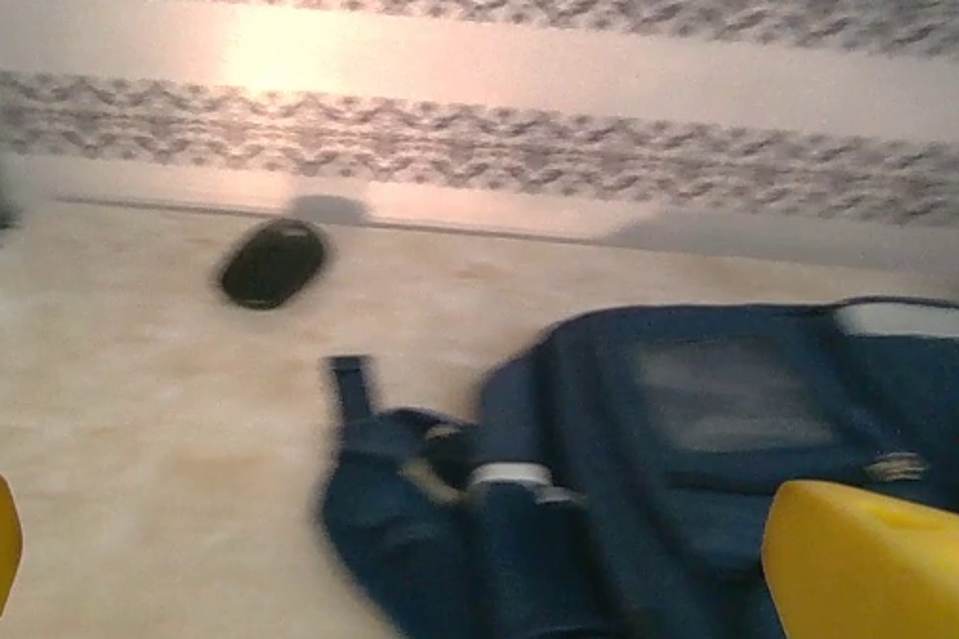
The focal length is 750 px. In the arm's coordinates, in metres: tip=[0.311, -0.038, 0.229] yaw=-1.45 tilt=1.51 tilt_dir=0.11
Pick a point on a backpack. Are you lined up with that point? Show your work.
Backpack: at (703, 485)
Going straight down, the gripper lands: below the picture
Offset right in the picture ≈ 0.143 m
Offset up in the picture ≈ 0.154 m
Picture right, in the arm's axes = (cos(yaw), sin(yaw)) = (cos(-1.45), sin(-1.45)) = (0.121, -0.993)
Picture up, in the arm's axes = (-sin(yaw), cos(yaw)) = (0.993, 0.121)
Move = offset right · picture right + offset up · picture up = 0.143 · (0.121, -0.993) + 0.154 · (0.993, 0.121) = (0.170, -0.123) m
Target = tip + move = (0.311, -0.038) + (0.170, -0.123) = (0.481, -0.161) m
Length of the move = √(0.170² + (-0.123)²) = 0.210 m
Lined up (within 0.02 m)? 0.210 ≥ 0.02, so no
